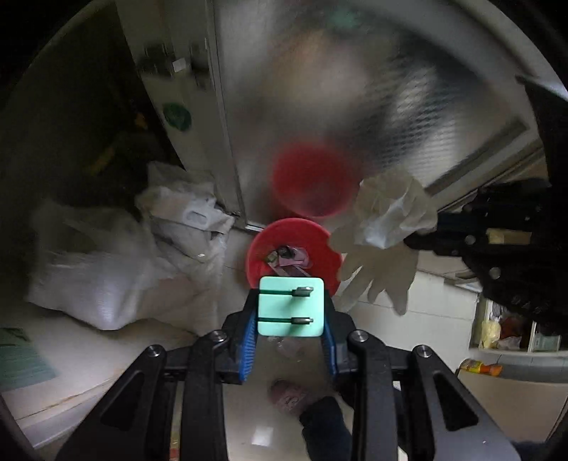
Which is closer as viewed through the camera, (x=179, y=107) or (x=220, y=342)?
(x=220, y=342)

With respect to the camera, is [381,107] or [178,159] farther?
[178,159]

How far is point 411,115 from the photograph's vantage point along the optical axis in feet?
0.56

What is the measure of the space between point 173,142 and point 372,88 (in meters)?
0.31

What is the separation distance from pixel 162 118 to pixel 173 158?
12.0cm

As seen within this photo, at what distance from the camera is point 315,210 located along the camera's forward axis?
1.520 ft

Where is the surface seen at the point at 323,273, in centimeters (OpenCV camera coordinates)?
(9.1, 8.9, 54.4)

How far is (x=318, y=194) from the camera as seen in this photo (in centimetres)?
40.0

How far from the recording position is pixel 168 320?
410 millimetres

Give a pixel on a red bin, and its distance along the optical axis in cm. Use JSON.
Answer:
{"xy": [263, 245], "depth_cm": 55.7}

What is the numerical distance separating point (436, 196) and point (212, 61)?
35.2cm

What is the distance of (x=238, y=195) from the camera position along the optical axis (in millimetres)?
458

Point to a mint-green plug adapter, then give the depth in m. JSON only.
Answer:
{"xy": [291, 307], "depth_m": 0.092}

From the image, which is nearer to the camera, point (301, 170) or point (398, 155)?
point (398, 155)

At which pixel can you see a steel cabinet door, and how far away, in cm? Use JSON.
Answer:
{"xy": [320, 106], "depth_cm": 20.0}

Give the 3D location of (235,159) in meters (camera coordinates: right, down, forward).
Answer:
(-0.084, -0.128, 0.332)

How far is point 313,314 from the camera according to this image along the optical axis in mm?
91

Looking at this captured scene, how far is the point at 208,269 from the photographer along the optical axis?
0.52 m

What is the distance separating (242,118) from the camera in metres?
0.24

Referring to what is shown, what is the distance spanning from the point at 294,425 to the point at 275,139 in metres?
0.77
